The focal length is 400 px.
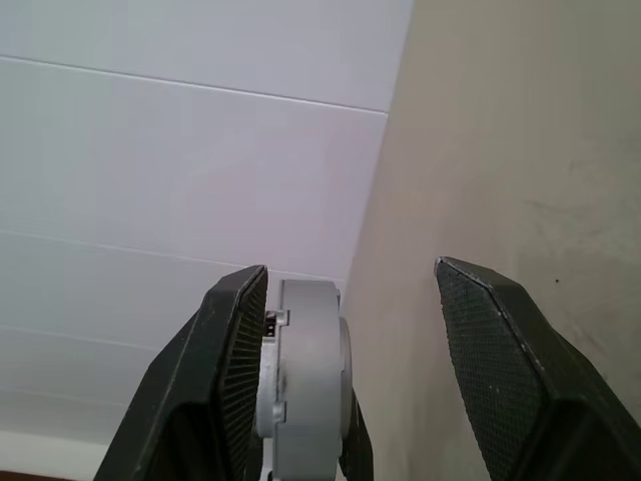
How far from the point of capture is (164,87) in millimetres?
629

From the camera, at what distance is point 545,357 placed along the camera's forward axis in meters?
0.063

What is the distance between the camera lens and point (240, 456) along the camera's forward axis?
7.1cm

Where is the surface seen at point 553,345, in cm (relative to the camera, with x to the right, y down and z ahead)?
(3.9, 1.7, 6.5)

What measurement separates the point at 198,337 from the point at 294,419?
63mm

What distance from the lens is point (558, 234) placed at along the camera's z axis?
101mm

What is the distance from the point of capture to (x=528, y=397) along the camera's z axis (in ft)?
0.202

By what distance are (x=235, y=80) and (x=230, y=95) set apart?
0.025 m

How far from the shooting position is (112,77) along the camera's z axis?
630 millimetres

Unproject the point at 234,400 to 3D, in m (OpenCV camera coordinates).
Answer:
(-0.014, 0.028, 0.068)

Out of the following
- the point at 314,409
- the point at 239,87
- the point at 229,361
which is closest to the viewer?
the point at 229,361

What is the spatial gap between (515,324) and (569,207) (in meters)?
0.048

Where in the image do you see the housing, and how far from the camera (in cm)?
(305, 381), 11.9 cm

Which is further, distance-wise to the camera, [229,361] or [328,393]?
[328,393]

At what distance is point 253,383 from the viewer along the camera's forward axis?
82 mm

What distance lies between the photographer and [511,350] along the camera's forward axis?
66 millimetres

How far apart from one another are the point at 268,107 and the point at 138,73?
0.212 m

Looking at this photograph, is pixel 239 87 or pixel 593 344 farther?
pixel 239 87
